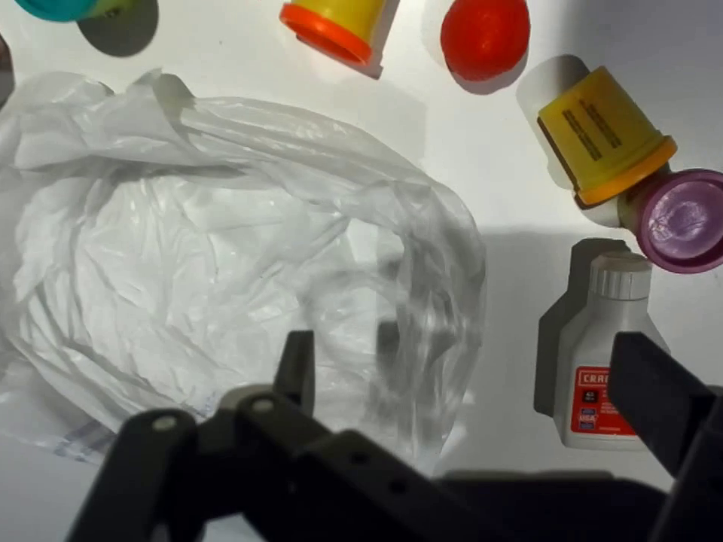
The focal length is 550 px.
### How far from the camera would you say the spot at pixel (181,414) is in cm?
It's roughly 11.0cm from the lens.

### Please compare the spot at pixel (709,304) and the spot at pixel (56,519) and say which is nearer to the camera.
The spot at pixel (709,304) is in front.

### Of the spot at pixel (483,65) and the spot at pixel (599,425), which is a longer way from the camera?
The spot at pixel (599,425).

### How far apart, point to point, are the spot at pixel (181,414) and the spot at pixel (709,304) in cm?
approx 33.5cm

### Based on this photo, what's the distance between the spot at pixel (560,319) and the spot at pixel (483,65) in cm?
I'd say 16.8cm.

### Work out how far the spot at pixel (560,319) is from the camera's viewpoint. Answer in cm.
Roughly 35.1cm.

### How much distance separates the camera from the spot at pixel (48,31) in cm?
Roughly 33.0cm.

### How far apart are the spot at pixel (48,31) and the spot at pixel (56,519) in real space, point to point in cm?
I'd say 38.9cm.

